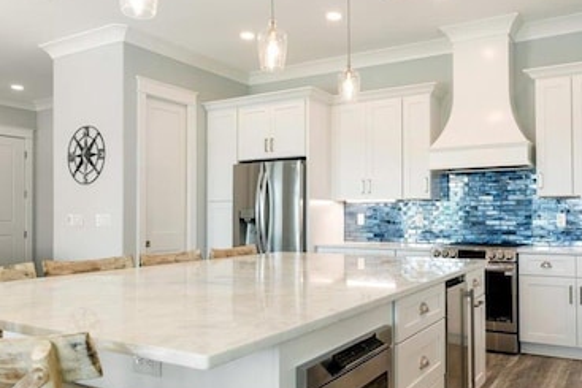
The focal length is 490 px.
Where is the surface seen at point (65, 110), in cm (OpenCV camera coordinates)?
(-222, -83, 526)

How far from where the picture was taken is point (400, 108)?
15.9 ft

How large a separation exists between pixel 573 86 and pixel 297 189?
2.73 metres

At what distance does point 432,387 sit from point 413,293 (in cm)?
54

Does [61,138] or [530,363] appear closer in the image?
[530,363]

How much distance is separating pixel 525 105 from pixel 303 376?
4.03 meters

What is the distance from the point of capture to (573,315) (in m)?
3.64

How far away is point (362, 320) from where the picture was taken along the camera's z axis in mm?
1627

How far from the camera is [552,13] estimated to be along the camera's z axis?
407cm

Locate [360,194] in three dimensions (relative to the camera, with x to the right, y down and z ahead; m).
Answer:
(0.76, 0.00, 5.09)

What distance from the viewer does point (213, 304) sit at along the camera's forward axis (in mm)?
1560

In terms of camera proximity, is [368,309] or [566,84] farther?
[566,84]

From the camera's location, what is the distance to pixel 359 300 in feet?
5.16

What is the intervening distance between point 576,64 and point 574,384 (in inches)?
103

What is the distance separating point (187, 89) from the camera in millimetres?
5520

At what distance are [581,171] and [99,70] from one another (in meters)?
4.55

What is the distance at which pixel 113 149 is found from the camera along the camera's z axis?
4.86m

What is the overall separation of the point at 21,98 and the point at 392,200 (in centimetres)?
585

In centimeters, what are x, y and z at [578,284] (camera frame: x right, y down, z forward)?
(232, 73, 363)

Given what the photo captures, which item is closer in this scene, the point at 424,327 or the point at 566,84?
the point at 424,327

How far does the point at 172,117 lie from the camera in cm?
536

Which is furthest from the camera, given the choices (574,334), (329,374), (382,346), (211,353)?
(574,334)

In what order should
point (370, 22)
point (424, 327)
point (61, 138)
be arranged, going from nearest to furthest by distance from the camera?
point (424, 327) < point (370, 22) < point (61, 138)
